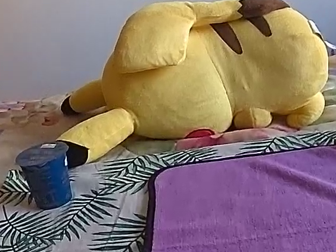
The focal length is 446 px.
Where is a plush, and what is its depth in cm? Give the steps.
Pixel: (217, 73)
Endpoints: (181, 1), (202, 131)
Apparent size = √((202 − 181)² + (131 − 1)²) = 132 px
Actual size ≈ 21.9 cm
Distance = focal length × actual size / apparent size = 446 × 21.9 / 132 = 74.0 cm
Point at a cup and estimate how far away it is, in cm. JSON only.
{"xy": [46, 175], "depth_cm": 49.7}
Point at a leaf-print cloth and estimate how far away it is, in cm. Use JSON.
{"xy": [104, 221], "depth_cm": 48.5}
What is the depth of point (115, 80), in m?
0.687
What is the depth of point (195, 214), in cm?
47.2
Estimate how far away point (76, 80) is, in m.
1.714
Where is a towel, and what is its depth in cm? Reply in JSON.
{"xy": [283, 216], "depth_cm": 45.8}
